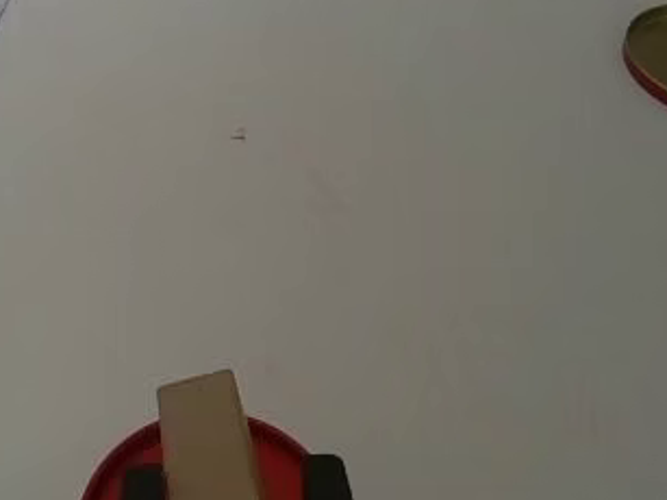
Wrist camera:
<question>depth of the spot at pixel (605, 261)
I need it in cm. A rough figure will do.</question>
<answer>28 cm.</answer>
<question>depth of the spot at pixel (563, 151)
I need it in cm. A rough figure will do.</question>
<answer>31 cm.</answer>
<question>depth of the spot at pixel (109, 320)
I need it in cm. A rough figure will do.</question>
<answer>25 cm.</answer>
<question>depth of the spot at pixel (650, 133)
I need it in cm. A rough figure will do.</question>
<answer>32 cm.</answer>
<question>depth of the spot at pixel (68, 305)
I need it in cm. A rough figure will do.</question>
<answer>25 cm.</answer>
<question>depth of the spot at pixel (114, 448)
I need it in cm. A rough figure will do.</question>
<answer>23 cm.</answer>
